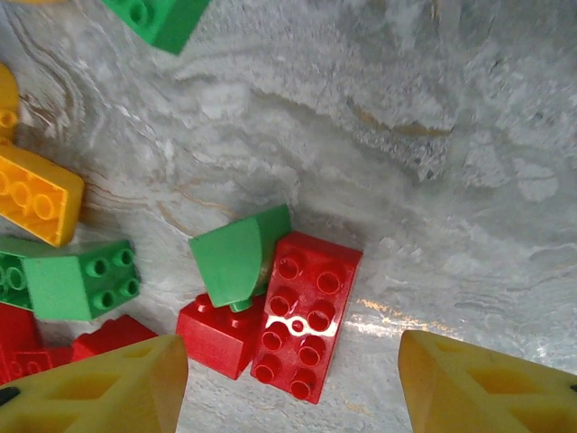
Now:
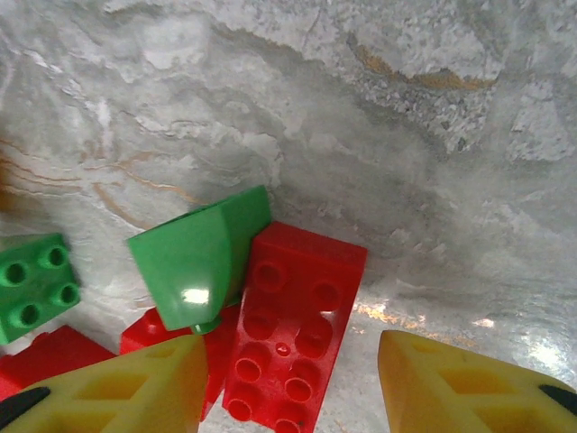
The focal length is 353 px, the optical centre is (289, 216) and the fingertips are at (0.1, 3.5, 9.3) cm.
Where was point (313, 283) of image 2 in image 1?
[321, 274]
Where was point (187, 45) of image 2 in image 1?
[233, 103]
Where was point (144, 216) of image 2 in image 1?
[194, 226]
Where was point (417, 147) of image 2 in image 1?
[398, 177]
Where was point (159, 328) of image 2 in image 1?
[207, 307]
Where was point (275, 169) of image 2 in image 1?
[295, 191]
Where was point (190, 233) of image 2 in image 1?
[232, 236]
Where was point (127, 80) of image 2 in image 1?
[188, 126]
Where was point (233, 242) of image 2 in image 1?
[263, 244]
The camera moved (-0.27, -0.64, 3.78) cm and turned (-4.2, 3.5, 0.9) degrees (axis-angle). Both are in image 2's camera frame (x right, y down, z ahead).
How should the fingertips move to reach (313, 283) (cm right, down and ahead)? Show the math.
Match in image 1: (321, 274)
Lens distortion: small
With the camera's turn undone = (321, 274) rotated by (4.2, -3.5, -0.9) degrees = (300, 247)
Parallax in y = 247 - 283 = -36 px
Pixels from centre = 247 - 216 = 31 px
Depth = (focal length × move down - pixels from centre × move ahead) / parallax = (353 × (-0.64) - 31 × 3.78) / (-36) = (-225.92 - 117.18) / (-36) = -343.1 / (-36) = 9.5 cm
Right of the camera = (x - centre x) × depth / focal length = (313 - 289) × 9.5 / 353 = 0.6 cm
Down from the camera = (y - centre y) × depth / focal length = (283 - 216) × 9.5 / 353 = 1.8 cm
From the fingertips = (right, down, depth) - fingertips = (0.6, 1.8, 9.5) - (0.1, 3.5, 9.3) = (0.5, -1.7, 0.2) cm
Is that point where the fingertips would close? maybe
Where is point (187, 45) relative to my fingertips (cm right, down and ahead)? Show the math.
Match in image 1: (233, 103)
Lens distortion: small, but the point shifts too little to triangulate reliably
Depth ≈ 10.9 cm
Right of the camera = (x - centre x) × depth / focal length = (187 - 289) × 10.9 / 353 = -3.1 cm
Down from the camera = (y - centre y) × depth / focal length = (45 - 216) × 10.9 / 353 = -5.3 cm
From the fingertips = (right, down, depth) - fingertips = (-3.1, -5.3, 10.9) - (0.1, 3.5, 9.3) = (-3.2, -8.8, 1.6) cm
Is that point where the fingertips would close? no
